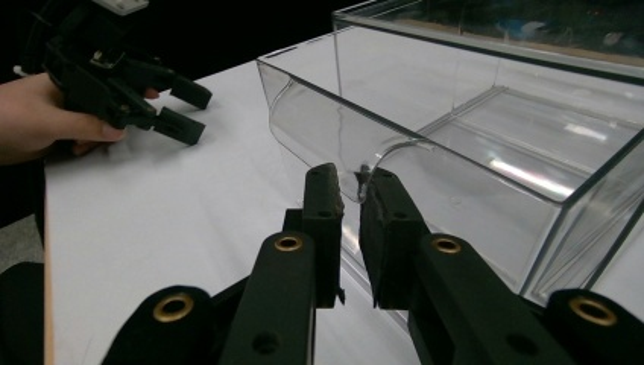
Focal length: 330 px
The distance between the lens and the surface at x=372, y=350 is 6.1 inches.
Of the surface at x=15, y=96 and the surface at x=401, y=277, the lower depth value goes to the surface at x=401, y=277.
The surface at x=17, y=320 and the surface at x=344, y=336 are 10.3 inches apart.
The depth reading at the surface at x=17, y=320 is 9.9 inches.
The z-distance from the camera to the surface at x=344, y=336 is 6.4 inches.
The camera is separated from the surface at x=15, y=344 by 9.3 inches.
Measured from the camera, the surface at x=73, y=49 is 10.6 inches away.
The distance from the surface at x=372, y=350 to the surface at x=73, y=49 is 12.5 inches.
